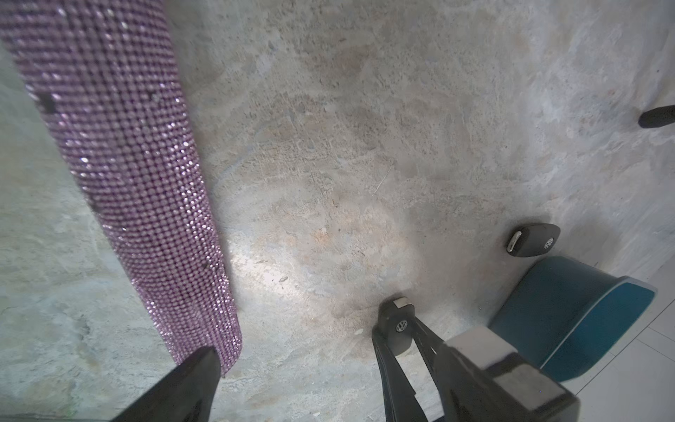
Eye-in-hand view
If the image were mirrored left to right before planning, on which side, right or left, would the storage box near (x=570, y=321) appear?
Left.

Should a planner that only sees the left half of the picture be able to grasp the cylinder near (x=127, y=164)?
Yes.

